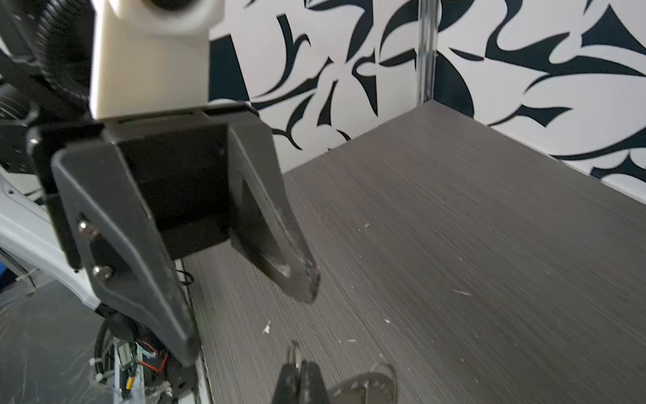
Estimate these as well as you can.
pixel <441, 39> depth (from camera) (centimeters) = 80.6
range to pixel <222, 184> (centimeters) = 16.4
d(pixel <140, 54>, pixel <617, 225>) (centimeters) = 66.9
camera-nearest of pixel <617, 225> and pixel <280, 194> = pixel <280, 194>
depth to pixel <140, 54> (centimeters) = 12.1
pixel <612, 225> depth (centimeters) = 53.3
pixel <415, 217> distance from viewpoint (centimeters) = 60.0
